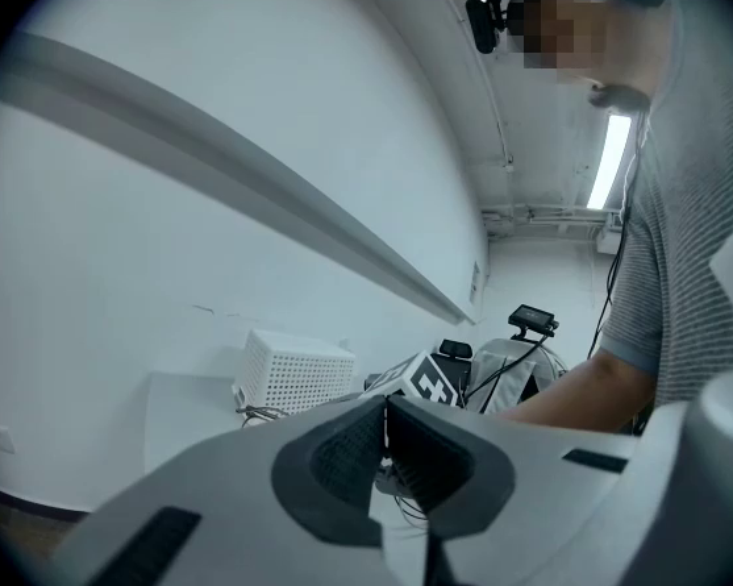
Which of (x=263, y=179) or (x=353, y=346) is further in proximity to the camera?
(x=353, y=346)

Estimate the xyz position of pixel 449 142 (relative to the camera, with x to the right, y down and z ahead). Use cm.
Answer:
(69.8, -132.0, 140.3)

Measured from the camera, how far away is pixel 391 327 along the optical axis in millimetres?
1311

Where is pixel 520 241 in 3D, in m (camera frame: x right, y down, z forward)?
(2.325, -0.798, 2.471)

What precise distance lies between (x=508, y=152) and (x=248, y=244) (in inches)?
82.73

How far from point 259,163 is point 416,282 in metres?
1.202

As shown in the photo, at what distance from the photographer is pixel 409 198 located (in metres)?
1.031

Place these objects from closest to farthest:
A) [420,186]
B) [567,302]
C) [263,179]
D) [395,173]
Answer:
1. [263,179]
2. [395,173]
3. [420,186]
4. [567,302]

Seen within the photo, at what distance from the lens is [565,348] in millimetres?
1786

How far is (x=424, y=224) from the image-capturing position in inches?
46.29

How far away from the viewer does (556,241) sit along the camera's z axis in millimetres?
2100

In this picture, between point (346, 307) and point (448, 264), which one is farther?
point (448, 264)

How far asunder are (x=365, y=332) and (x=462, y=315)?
63.31 inches

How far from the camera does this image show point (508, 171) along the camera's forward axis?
57.25 inches

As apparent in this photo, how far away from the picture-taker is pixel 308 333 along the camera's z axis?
2.791ft

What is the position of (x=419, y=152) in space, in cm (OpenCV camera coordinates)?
(31.4, -88.4, 106.2)

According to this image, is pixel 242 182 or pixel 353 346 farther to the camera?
pixel 353 346

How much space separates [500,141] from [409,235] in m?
1.338

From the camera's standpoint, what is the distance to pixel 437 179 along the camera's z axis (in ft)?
4.168

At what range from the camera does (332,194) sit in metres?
0.667

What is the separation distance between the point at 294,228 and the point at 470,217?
6.380ft

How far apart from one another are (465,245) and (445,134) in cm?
105.7

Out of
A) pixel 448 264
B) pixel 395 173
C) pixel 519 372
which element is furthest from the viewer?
pixel 448 264
